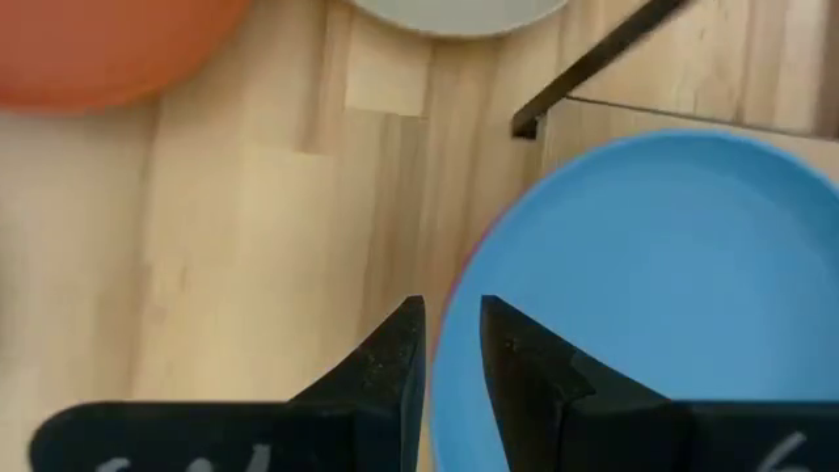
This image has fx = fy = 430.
Camera-to-blue plate at (656, 289) range? Round it. Answer in a sentence.

The range from the camera to the blue plate at (656, 289) is 19 cm.

Relative to the gripper, how far over to the left or right is the blue plate at (656, 289)? Round it. Answer in a sentence.

For the fingers to line up with the blue plate at (656, 289), the hand should shift 10 cm to the right.

